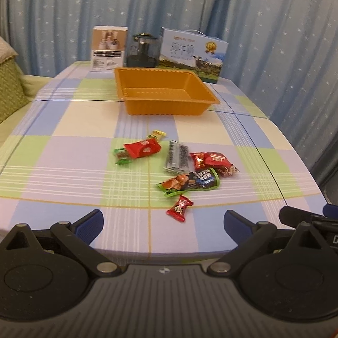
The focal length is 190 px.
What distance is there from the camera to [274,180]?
0.405 metres

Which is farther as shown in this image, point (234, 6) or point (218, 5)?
point (218, 5)

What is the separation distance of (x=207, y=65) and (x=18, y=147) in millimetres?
738

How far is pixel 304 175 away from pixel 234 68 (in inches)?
28.45

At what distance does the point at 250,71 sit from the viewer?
2.902 feet

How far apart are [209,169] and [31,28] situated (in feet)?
4.846

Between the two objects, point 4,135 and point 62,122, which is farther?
point 4,135

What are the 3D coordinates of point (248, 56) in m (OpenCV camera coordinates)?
(0.421, -0.584, 0.829)

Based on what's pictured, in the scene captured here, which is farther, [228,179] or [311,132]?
[311,132]

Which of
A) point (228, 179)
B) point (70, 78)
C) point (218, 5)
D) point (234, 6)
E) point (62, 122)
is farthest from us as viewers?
point (218, 5)

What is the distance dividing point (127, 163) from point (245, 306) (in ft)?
1.109

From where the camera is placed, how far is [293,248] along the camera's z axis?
0.063 m

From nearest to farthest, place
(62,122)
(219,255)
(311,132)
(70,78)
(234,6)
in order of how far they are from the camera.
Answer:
(219,255), (62,122), (70,78), (234,6), (311,132)

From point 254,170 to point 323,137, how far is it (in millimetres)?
975

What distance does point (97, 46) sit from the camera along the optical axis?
1.962 ft

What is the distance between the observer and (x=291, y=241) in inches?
2.79

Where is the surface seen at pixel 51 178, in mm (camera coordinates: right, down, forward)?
(-208, 17, 300)

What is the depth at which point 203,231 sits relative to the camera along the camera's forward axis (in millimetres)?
288

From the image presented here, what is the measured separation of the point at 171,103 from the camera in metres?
0.468

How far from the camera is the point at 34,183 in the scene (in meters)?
0.282

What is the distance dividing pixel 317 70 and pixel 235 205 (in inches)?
42.75

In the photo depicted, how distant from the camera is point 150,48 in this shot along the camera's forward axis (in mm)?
667

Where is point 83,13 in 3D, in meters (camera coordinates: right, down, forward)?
(-0.485, -0.892, 0.763)
